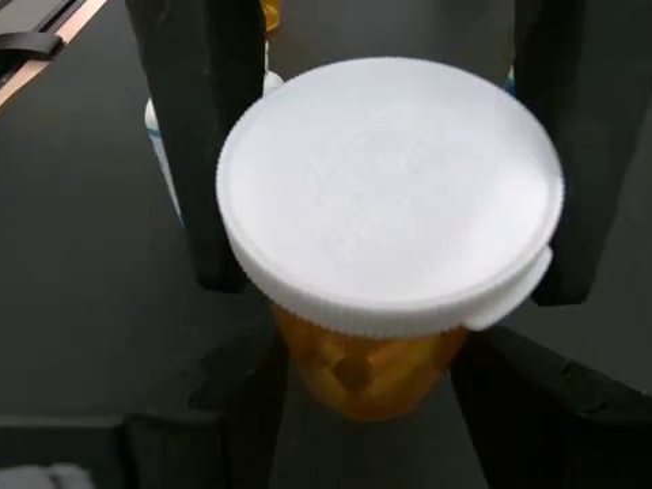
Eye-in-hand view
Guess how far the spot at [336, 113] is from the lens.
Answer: 68 mm
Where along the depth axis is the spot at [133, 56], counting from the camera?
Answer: 301 mm
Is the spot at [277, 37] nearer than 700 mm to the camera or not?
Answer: yes
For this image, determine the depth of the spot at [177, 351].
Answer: 164 mm
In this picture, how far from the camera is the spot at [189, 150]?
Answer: 77 mm
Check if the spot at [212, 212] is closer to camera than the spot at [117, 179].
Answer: yes
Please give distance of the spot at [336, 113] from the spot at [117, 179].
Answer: 188 mm
